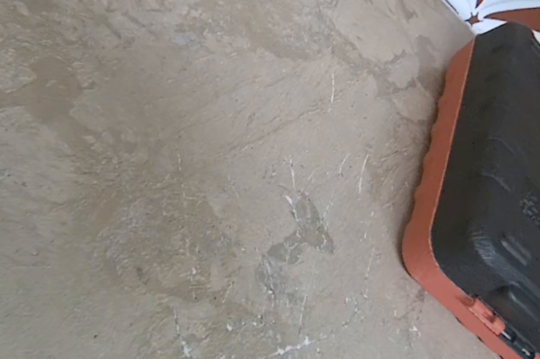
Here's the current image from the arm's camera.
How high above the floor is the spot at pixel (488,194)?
approx. 5.6 cm
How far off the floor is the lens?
approx. 21.2 cm
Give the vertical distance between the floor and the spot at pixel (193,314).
approx. 0.0 cm
